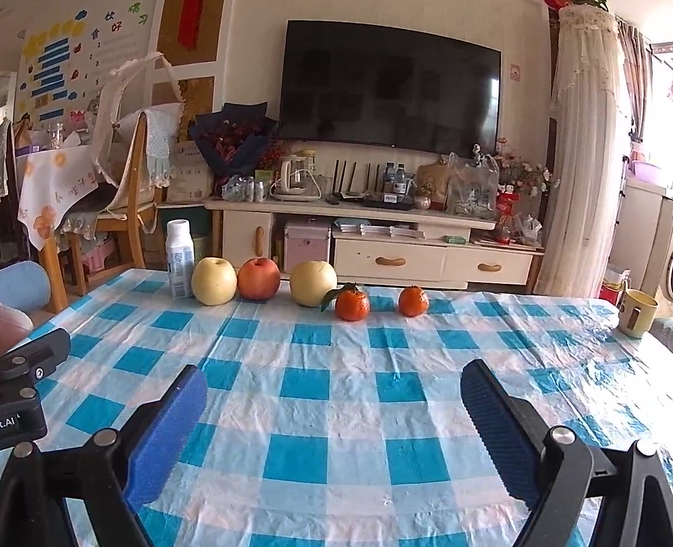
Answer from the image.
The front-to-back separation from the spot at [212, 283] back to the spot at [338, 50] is 38 in.
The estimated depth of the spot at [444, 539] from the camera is 7 in.
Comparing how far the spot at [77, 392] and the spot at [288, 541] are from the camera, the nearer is the spot at [288, 541].
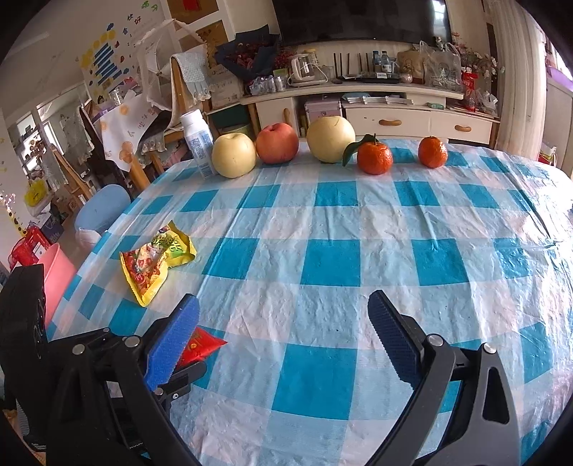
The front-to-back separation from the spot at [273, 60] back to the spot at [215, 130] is 15 in.
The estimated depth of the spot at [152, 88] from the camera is 39 in.
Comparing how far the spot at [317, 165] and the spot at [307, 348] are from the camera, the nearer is the spot at [307, 348].
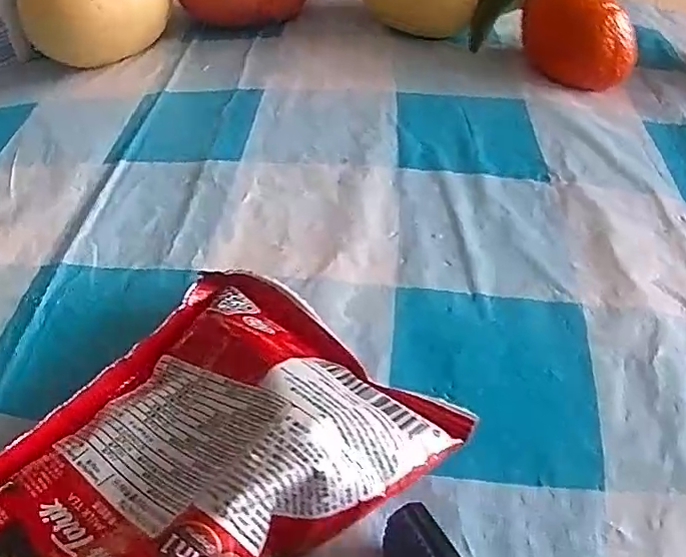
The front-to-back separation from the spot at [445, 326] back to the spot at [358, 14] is 6 in.
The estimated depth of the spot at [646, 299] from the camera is 7 in.
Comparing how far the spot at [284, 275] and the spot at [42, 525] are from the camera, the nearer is the spot at [42, 525].
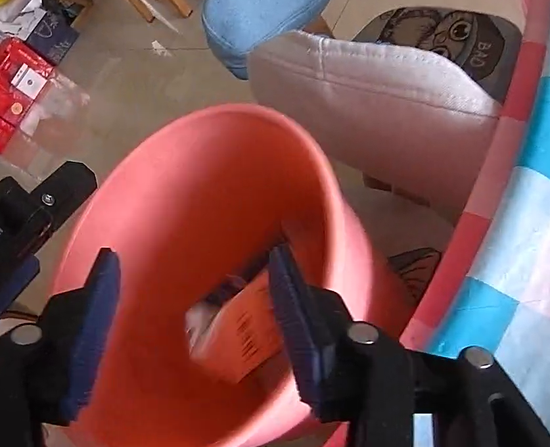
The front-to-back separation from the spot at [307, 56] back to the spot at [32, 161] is 64 in.
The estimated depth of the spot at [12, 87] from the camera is 86 in.
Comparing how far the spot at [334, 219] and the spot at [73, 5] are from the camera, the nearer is the spot at [334, 219].
